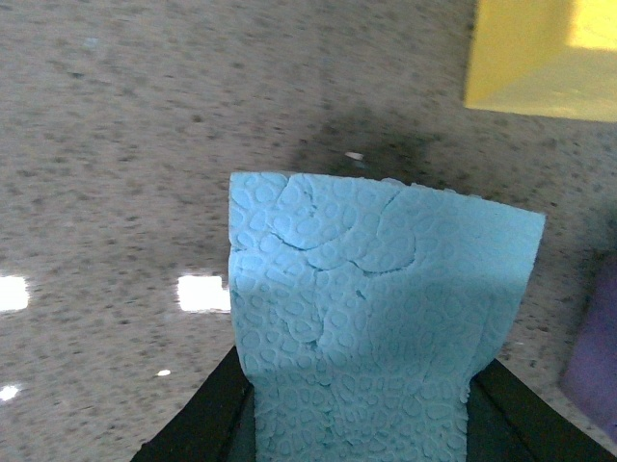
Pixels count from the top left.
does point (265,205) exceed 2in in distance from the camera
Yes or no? Yes.
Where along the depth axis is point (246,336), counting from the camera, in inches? 2.9in.
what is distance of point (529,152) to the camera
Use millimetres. 132mm.
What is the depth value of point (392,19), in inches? Looks like 5.0in.
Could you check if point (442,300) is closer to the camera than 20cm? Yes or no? Yes.
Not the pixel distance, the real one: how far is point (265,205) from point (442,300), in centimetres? Best guess: 3.7cm.
